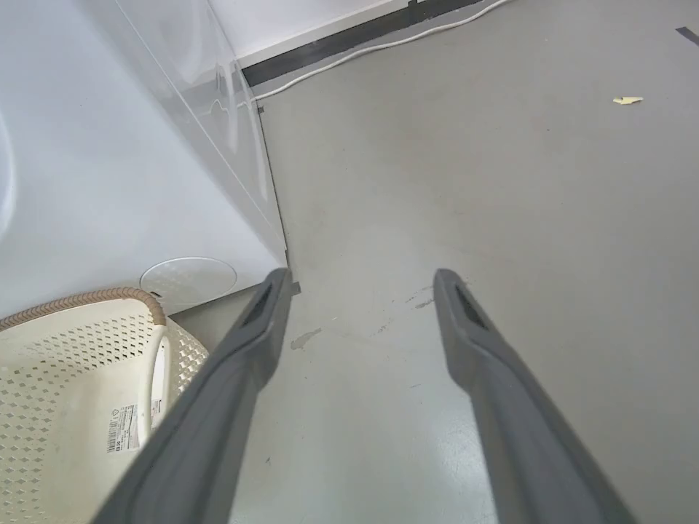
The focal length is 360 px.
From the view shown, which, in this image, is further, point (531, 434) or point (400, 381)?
point (400, 381)

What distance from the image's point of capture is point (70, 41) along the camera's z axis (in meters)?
0.213

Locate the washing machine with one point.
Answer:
[70, 190]

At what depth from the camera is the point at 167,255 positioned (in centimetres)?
40.2

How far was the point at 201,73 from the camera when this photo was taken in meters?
0.416

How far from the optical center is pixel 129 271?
1.341ft

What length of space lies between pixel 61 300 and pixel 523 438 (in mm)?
504

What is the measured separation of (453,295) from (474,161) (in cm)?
54.1

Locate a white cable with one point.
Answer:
(365, 51)

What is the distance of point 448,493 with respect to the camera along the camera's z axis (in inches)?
14.75

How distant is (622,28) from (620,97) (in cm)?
20.1

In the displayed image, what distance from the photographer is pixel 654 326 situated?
410 mm

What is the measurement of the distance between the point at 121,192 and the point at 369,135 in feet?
1.482

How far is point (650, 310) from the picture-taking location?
419 mm

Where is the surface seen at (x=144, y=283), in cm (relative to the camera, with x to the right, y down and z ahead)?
(-25.0, 2.6, 43.1)

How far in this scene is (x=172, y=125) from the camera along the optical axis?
0.279m

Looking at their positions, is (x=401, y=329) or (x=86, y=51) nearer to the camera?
(x=86, y=51)

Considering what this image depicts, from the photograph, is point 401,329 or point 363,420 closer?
point 363,420

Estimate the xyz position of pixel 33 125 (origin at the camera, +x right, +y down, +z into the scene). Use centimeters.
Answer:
(-22.8, -9.9, 24.7)
